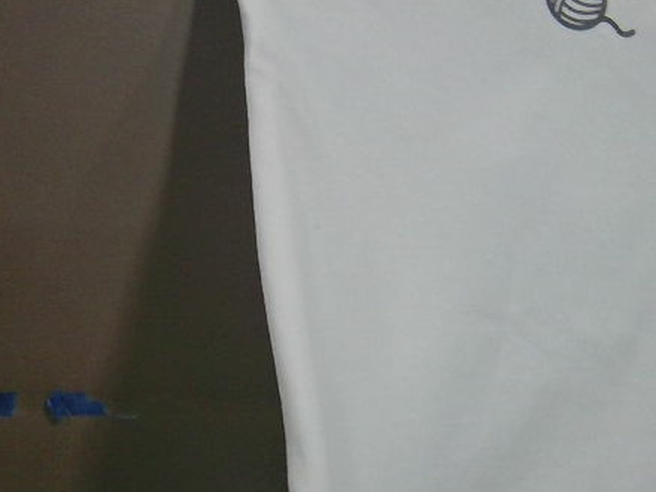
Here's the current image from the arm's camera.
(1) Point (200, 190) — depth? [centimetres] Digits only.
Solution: 29.3
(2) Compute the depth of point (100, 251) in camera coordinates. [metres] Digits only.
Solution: 0.284
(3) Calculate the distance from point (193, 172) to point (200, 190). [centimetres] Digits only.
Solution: 0.8
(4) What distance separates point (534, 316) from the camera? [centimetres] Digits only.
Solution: 31.0
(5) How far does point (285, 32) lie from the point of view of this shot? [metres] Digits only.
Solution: 0.297
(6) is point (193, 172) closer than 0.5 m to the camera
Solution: yep
